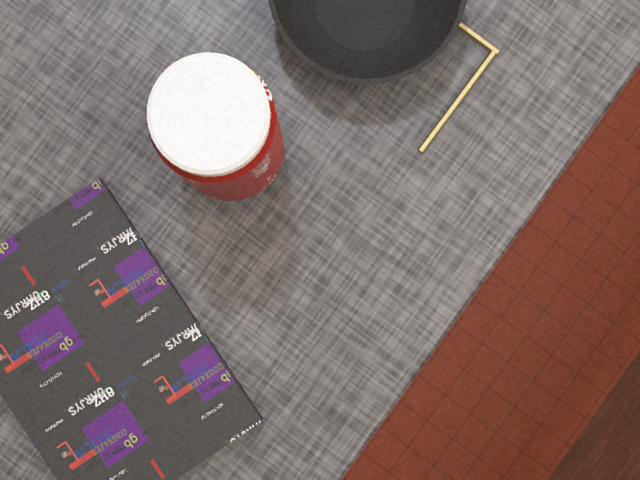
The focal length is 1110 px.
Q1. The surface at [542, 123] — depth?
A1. 666 mm.

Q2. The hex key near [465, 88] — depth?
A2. 663 mm.

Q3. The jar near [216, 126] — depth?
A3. 521 mm.

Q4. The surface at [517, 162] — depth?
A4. 665 mm.

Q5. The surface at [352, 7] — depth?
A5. 665 mm.

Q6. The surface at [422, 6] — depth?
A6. 661 mm.

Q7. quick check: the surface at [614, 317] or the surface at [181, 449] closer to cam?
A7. The surface at [181, 449].

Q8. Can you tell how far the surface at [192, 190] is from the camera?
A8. 664 mm.

